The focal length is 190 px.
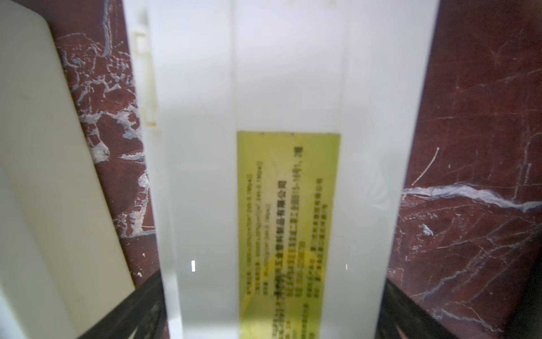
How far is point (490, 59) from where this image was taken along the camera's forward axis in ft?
0.459

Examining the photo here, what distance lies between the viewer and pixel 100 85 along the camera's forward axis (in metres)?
0.145

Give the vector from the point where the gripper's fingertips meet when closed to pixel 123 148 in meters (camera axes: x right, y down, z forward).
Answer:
(-0.118, -0.065, 0.061)

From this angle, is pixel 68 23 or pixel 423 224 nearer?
pixel 68 23

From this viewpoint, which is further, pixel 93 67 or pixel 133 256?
pixel 133 256

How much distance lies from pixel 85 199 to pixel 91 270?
5.0 centimetres

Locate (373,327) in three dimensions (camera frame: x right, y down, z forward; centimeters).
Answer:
(4.1, 5.8, 7.4)

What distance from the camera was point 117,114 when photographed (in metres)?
0.150

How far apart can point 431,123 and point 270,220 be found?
165 mm

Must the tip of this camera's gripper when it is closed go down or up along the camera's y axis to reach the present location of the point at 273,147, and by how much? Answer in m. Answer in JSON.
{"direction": "up", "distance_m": 0.056}

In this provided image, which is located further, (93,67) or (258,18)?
(93,67)

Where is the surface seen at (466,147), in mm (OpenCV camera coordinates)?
(163, -14, 155)

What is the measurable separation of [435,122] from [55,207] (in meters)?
0.279

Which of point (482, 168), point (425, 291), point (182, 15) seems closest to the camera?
point (182, 15)

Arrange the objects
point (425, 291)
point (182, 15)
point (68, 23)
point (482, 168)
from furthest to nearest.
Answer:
point (425, 291), point (482, 168), point (68, 23), point (182, 15)

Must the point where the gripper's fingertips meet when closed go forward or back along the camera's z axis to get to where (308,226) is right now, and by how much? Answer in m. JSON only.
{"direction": "back", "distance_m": 0.034}

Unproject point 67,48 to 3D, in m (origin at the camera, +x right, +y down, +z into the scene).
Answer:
(-0.146, -0.081, 0.139)

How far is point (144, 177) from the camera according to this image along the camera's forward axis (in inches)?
6.35

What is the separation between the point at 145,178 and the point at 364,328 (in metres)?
0.173

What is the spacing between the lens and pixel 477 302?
0.189 meters

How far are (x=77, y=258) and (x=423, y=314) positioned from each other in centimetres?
19.8

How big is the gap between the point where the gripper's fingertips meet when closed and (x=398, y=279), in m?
0.162

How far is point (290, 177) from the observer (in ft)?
0.190

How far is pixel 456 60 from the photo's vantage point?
140mm

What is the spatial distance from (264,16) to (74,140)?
6.83 inches

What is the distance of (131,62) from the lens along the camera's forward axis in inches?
5.55

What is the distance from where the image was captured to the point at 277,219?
61 millimetres
